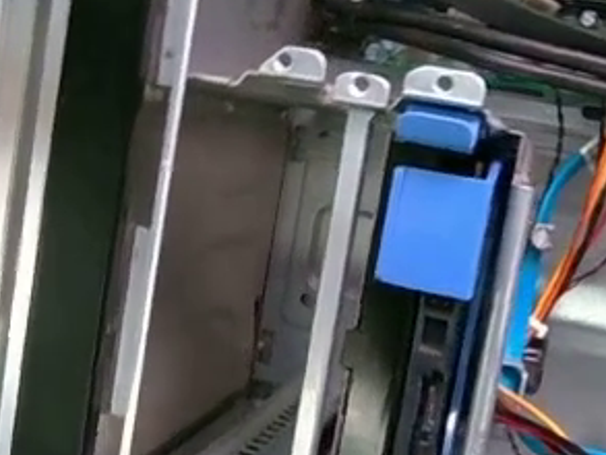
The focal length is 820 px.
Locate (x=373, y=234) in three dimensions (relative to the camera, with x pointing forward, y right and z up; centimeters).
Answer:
(18.3, 1.6, -0.2)

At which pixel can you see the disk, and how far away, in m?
[443,309], 0.182 m

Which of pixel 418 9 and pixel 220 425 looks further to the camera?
pixel 220 425

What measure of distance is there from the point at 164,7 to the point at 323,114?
6.51 inches

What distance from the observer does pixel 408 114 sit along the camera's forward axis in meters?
0.170

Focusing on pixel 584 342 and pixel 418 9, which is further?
pixel 584 342

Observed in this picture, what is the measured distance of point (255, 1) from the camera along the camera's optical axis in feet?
0.895

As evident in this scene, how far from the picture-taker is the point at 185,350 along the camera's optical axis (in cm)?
26.2

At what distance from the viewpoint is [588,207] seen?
0.818ft

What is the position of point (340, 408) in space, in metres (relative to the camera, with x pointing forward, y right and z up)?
(0.190, 0.009, -0.042)

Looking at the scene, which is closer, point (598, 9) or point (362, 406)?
point (362, 406)

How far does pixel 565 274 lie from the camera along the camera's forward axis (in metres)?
0.257

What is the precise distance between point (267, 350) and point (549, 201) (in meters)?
0.147

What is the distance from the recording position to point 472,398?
0.613ft

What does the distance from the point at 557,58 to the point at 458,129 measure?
81 mm

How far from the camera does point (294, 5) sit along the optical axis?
310 mm

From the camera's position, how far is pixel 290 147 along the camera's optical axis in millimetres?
341
